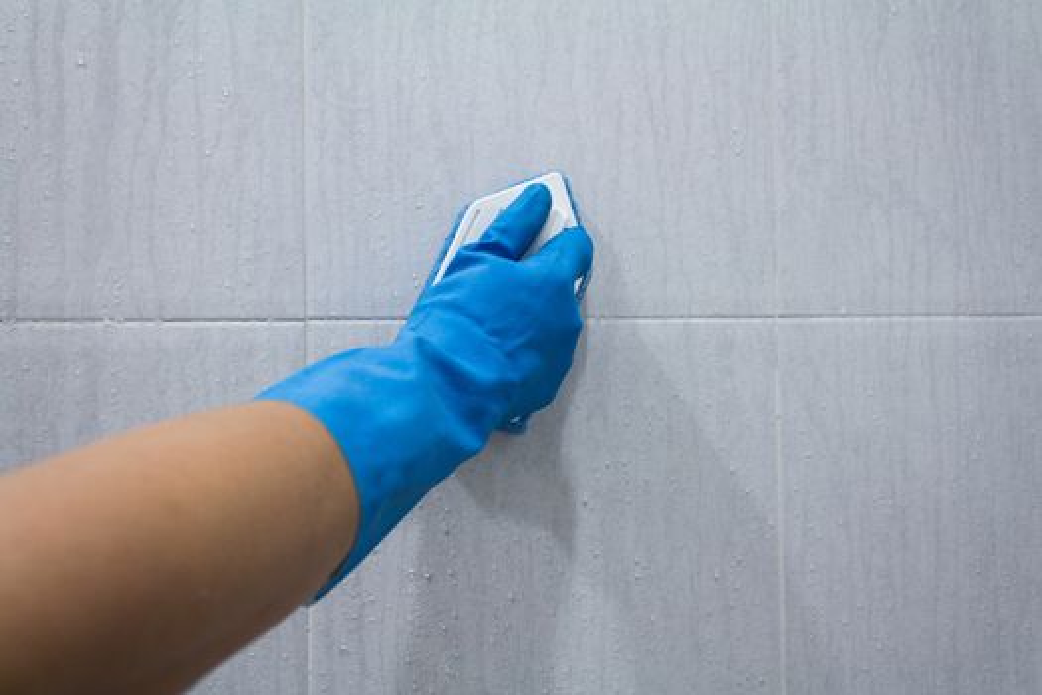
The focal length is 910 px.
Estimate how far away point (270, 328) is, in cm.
50.8
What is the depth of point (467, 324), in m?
0.455
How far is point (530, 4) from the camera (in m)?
0.515
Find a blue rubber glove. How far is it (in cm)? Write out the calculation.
Location: (451, 368)
Edges: (316, 598), (578, 229)
Size in pixels = sqrt((578 - 316)^2 + (598 - 229)^2) = 453 px
Physical size ≈ 22.0 cm
Depth = focal length * physical size / size in pixels = 910 * 22.0 / 453 = 44.2 cm
